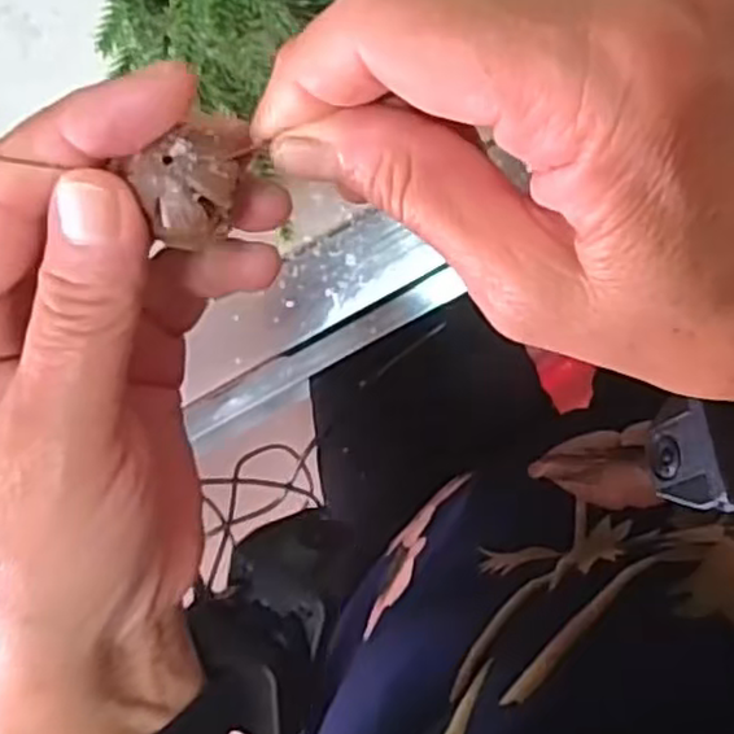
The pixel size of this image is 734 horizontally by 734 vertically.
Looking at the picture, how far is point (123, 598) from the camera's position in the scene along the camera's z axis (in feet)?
0.646

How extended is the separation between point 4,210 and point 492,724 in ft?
0.663

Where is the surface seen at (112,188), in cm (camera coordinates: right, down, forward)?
(-4.6, -3.5, 16.4)

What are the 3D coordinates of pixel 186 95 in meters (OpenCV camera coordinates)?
(-0.034, -0.053, 0.164)

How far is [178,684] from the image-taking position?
0.237 meters

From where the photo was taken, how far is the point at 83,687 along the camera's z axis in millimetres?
204

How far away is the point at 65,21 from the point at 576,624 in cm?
27.8

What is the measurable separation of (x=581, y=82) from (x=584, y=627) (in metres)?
0.202

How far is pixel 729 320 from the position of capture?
14.0 centimetres

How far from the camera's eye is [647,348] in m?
0.148

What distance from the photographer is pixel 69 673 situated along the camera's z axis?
196 millimetres

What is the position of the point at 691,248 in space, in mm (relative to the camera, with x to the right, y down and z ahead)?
(53, -20, 131)

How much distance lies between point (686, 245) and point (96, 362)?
114 millimetres

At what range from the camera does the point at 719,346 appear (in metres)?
0.145

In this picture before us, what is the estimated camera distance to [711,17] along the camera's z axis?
12.1 cm

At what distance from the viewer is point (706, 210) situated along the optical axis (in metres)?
0.129

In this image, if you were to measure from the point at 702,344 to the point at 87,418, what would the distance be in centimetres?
11.8
